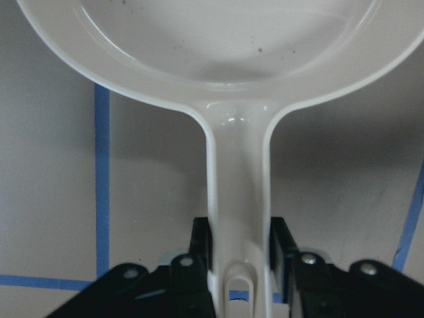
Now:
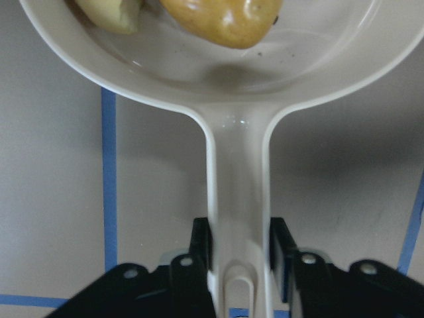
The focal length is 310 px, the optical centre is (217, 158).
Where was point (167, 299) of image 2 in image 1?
on the gripper
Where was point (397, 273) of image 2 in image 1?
on the gripper
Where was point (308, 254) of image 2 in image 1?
on the gripper
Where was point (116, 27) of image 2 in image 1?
out of view
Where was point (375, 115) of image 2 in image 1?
[379, 89]
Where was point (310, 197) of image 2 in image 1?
[310, 174]
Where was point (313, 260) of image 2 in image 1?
on the gripper
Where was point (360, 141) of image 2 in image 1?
[363, 116]
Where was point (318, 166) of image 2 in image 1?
[320, 142]
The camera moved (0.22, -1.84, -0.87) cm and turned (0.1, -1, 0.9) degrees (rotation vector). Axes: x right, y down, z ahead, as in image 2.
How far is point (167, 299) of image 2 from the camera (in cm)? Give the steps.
Match in image 1: it moves with the camera, so can't triangulate
Depth by eye: about 8.2 cm
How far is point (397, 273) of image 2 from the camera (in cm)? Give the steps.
Match in image 1: it moves with the camera, so can't triangulate
Depth by eye: about 10.1 cm
